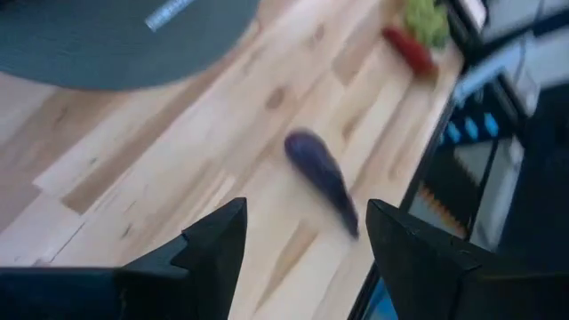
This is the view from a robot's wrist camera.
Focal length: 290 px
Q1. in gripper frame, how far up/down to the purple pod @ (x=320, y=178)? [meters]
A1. The up/down move of the end effector in its own frame that lines it up with the purple pod @ (x=320, y=178) is 0.075 meters down.

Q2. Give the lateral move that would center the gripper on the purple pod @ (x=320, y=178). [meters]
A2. The sideways correction needed to align the end effector with the purple pod @ (x=320, y=178) is 0.028 meters to the right.

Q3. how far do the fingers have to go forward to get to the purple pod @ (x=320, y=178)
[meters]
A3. Measured along the approach axis, the fingertips are short of the purple pod @ (x=320, y=178) by 0.209 meters.

